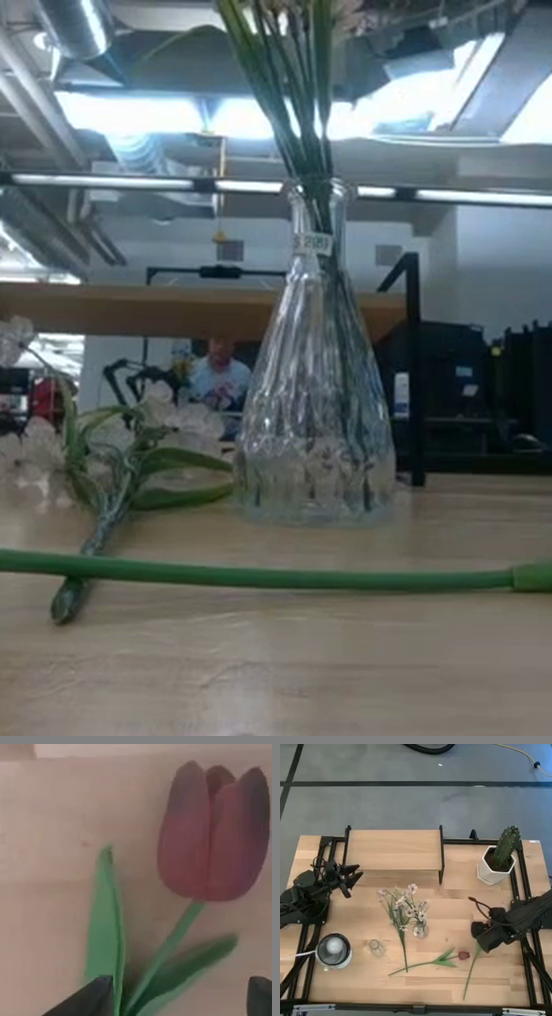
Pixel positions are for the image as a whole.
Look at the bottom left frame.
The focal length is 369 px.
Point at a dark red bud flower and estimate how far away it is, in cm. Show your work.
Location: (213, 830)
Opposite edges: (161, 828), (269, 837)
Span in pixels = sqrt((269 - 161)^2 + (837 - 828)^2) = 108 px
Physical span ≈ 3.6 cm
Distance = focal length * physical span / span in pixels = 369 * 3.6 / 108 = 12.3 cm
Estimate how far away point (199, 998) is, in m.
0.162
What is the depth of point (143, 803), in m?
0.140
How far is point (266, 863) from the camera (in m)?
0.146
